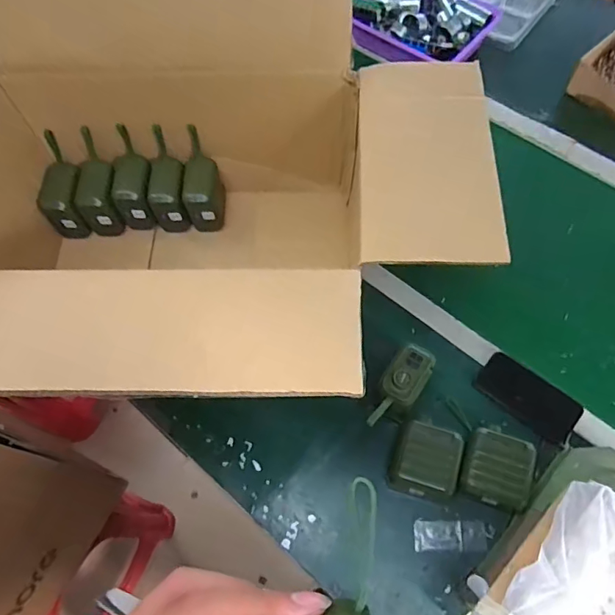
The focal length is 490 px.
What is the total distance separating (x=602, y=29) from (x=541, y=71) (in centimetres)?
22.4

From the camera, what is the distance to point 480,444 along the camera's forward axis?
641 mm

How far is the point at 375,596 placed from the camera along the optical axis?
602 mm

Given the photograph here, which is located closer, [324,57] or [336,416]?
[336,416]

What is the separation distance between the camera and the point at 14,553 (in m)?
0.757

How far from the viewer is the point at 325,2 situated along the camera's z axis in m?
0.848

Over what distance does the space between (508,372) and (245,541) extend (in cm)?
109.3

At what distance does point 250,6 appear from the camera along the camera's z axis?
2.641 ft

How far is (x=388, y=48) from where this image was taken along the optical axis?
3.337 feet

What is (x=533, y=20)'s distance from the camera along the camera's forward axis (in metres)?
1.096

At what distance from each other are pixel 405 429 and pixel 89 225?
620 mm

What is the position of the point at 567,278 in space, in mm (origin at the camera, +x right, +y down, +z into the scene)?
(436, -47, 812)

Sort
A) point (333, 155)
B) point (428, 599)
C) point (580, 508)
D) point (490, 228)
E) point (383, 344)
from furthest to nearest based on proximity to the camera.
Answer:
point (333, 155) → point (383, 344) → point (428, 599) → point (490, 228) → point (580, 508)

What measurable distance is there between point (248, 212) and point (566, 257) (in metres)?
0.552

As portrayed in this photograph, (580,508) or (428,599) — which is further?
(428,599)

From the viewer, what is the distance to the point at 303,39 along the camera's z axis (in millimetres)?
863

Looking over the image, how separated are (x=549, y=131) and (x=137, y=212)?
778mm

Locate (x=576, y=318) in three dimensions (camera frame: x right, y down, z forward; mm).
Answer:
(431, 20, 772)

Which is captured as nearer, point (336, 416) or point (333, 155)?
point (336, 416)

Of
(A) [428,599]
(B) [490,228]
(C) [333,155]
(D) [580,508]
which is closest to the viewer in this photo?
(D) [580,508]

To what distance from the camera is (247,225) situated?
87.6cm

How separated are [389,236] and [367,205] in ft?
0.162

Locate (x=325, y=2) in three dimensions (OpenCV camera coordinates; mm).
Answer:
(32, -500, 848)
